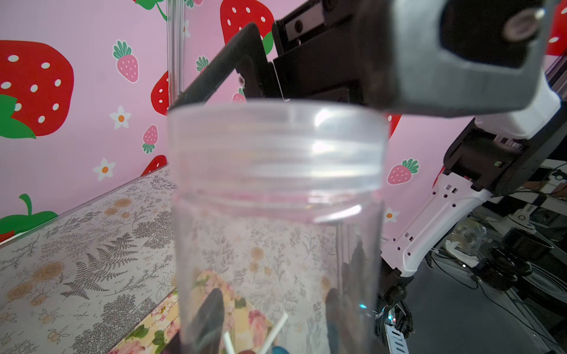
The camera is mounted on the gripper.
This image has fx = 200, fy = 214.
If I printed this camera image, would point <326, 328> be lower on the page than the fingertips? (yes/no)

yes

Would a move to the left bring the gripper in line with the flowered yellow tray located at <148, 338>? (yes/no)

yes

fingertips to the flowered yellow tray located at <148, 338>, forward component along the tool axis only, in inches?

4.8 in

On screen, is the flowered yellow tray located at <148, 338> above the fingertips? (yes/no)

no

